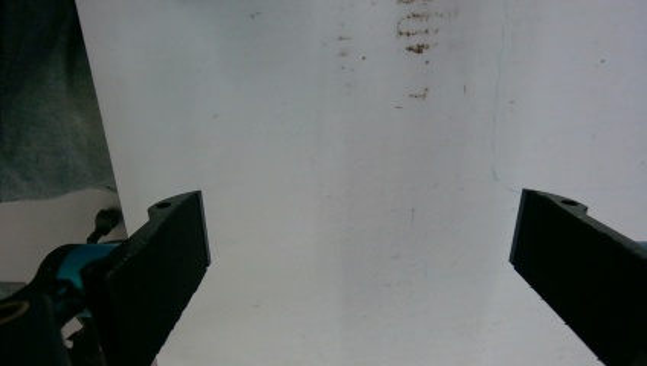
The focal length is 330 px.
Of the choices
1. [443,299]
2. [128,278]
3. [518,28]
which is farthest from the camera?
[443,299]

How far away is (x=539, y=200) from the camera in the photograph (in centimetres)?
8.7

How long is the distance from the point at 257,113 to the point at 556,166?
24.2cm

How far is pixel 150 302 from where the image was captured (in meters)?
0.070

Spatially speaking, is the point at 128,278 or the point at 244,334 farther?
the point at 244,334

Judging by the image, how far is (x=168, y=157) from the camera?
25.8cm

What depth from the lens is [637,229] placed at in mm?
281

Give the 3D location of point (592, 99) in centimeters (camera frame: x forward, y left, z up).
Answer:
(25.3, -20.8, 6.4)

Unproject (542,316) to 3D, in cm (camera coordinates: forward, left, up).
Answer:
(30.0, -20.0, -12.2)

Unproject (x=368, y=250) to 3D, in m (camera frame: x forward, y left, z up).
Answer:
(0.281, -0.038, -0.058)

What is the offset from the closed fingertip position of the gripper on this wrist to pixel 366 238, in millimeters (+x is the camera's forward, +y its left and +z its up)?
(166, -28, -40)

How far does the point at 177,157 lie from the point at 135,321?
21.3cm

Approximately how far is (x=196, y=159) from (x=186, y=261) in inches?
7.36

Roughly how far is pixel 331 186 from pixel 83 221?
0.967 m

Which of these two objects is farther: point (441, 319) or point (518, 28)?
point (441, 319)

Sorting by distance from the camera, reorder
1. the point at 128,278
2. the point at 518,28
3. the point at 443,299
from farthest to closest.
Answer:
the point at 443,299 > the point at 518,28 > the point at 128,278

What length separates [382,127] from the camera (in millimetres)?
256

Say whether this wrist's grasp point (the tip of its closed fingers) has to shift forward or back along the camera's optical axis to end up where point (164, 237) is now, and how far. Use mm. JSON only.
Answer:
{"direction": "back", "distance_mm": 36}

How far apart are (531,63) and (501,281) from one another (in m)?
0.182

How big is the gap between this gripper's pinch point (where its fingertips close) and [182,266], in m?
0.055

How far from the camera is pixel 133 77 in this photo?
24.2 centimetres

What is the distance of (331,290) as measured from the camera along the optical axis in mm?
290

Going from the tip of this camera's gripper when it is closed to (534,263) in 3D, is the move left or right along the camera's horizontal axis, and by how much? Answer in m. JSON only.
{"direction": "right", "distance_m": 0.049}

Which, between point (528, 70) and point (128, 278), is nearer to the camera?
point (128, 278)

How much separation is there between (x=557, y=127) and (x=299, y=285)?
24.6 cm

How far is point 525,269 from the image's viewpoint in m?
0.094

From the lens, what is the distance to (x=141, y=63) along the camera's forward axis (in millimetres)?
240
